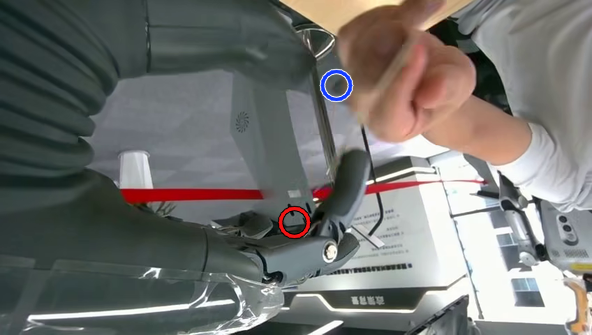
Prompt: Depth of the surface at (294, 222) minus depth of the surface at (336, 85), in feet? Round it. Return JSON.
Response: {"answer_ft": -4}

